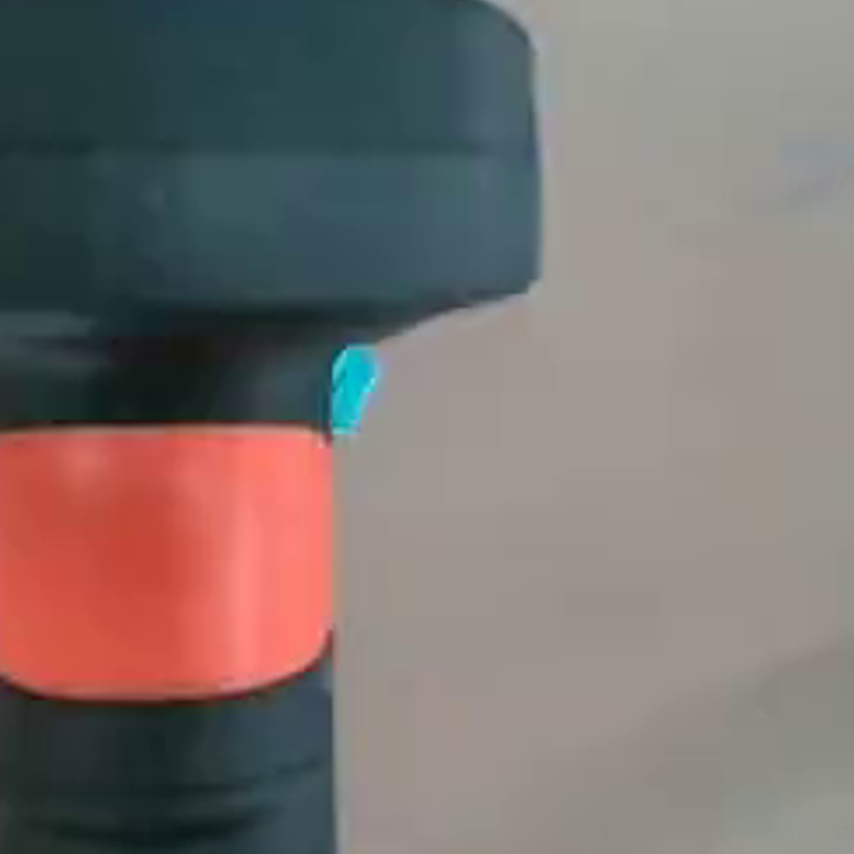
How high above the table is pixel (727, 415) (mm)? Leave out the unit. 0
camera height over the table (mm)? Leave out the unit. 269
